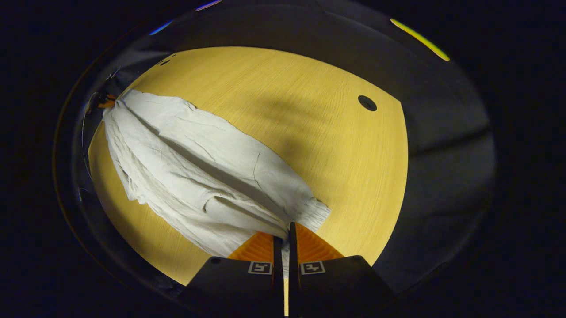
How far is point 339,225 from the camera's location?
6.64 inches

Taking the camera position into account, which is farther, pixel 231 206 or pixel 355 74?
pixel 355 74

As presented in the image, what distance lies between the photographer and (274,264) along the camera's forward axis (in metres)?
0.067

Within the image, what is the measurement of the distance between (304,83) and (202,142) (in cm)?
22.8

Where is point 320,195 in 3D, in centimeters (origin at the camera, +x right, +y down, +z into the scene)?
(4.8, 4.9, 17.7)

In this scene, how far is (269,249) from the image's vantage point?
0.283ft

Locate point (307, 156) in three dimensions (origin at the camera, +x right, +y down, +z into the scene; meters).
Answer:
(0.033, -0.009, 0.193)

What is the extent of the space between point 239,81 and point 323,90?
16.8 centimetres

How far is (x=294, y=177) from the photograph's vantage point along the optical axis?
0.172 meters

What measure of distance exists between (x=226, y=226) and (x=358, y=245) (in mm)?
195

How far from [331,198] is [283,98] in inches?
7.82

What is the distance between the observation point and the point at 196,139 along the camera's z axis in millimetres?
174

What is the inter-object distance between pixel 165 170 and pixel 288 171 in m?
0.168

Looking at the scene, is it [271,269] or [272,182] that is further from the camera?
[272,182]

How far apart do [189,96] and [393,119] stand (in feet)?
1.535

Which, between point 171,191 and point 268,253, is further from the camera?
point 171,191

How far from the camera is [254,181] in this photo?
0.166 m

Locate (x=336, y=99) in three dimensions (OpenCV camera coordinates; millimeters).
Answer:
(104, -141, 241)

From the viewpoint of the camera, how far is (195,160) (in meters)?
0.165

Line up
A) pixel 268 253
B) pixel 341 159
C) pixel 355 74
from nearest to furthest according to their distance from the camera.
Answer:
pixel 268 253 < pixel 341 159 < pixel 355 74

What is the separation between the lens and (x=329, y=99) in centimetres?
23.8

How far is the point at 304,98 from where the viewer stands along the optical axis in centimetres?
22.9

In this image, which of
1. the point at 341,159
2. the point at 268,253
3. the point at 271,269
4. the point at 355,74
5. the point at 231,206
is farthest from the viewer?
the point at 355,74
